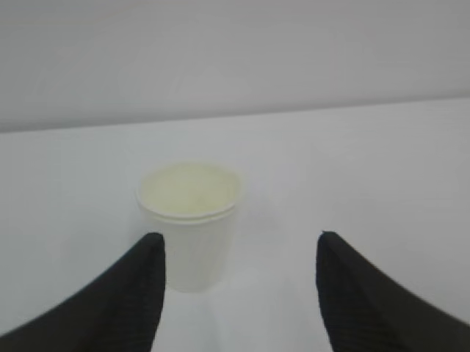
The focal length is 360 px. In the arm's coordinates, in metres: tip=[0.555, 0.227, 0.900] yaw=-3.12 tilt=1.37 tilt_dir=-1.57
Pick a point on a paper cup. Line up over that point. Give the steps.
Paper cup: pixel (189, 224)
Going straight down, the gripper lands: below the picture
Error right in the picture ≈ -0.027 m
Error up in the picture ≈ 0.092 m
Picture right, in the arm's axes = (cos(yaw), sin(yaw)) = (cos(-3.12), sin(-3.12)) = (-1.000, -0.022)
Picture up, in the arm's axes = (-sin(yaw), cos(yaw)) = (0.022, -1.000)
Move = error right × picture right + error up × picture up = -0.027 × (-1.000, -0.022) + 0.092 × (0.022, -1.000) = (0.029, -0.091) m
Target = tip + move = (0.555, 0.227) + (0.029, -0.091) = (0.584, 0.136) m
Length of the move = √(0.029² + (-0.091)²) = 0.096 m
Lined up before the move (within 0.02 m)? 0.096 ≥ 0.02, so no
